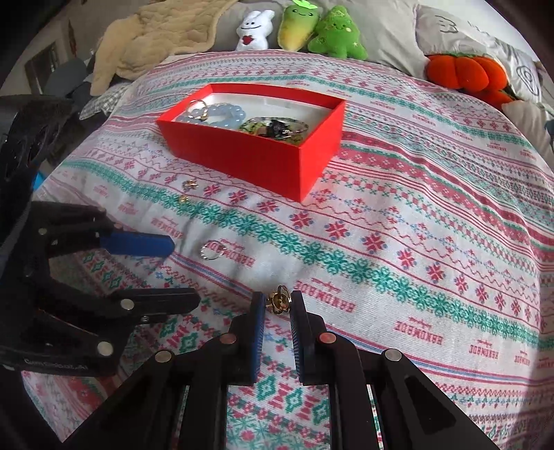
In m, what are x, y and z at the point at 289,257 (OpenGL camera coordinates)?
(0.008, -0.009, -0.145)

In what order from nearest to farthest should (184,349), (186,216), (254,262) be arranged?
(184,349)
(254,262)
(186,216)

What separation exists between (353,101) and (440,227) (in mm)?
240

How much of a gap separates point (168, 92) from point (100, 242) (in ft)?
1.216

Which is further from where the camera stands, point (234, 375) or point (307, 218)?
point (307, 218)

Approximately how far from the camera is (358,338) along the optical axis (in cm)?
11.5

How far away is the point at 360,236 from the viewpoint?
5.84 inches

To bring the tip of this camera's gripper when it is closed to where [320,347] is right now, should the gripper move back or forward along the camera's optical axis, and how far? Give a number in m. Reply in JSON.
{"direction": "back", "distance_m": 0.054}

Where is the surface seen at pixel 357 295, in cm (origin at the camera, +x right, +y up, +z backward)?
(5.1, -3.3, -12.7)

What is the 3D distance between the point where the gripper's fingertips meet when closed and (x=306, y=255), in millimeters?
38

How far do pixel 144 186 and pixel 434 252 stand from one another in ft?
0.946

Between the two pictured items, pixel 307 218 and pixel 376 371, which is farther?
pixel 307 218

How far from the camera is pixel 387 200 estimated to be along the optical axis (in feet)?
0.526

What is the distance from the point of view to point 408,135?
0.734ft

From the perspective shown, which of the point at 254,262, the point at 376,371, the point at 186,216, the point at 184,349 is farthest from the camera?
the point at 186,216

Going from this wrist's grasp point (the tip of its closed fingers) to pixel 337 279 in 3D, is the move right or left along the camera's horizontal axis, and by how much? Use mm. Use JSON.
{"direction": "right", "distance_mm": 38}

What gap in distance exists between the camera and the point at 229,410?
8.7 cm

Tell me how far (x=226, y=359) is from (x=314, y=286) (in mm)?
78

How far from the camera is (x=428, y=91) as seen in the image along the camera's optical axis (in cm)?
25.6

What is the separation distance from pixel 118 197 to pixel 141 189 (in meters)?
0.034

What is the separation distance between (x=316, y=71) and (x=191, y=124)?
28.9 centimetres

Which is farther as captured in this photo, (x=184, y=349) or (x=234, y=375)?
(x=184, y=349)

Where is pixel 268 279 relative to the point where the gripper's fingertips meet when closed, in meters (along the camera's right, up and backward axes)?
(-0.007, 0.013, -0.009)

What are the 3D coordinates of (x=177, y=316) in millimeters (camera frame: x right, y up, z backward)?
(-68, -49, -126)

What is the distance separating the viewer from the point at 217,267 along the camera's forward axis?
0.474 feet

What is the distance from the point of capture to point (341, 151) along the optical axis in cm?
20.4

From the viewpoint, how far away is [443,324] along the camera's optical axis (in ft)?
0.357
